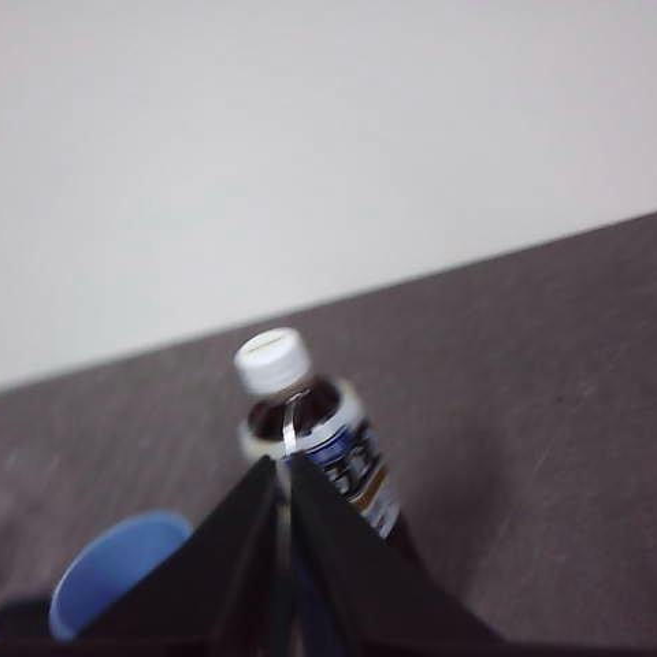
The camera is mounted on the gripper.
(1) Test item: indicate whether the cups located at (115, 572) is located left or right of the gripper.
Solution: Left.
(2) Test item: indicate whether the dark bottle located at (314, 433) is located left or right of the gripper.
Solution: Right.
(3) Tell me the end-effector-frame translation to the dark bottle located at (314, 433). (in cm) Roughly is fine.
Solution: 1 cm to the right; 7 cm down; 14 cm forward.
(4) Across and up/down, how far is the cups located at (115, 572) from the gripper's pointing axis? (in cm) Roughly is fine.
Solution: 10 cm to the left; 20 cm down.
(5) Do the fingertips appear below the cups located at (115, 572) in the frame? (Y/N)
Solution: N.
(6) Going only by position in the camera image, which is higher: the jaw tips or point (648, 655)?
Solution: The jaw tips.
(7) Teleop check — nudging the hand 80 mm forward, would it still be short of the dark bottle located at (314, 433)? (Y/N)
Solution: Y.
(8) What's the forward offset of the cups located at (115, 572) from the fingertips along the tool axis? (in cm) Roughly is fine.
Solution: About 19 cm.
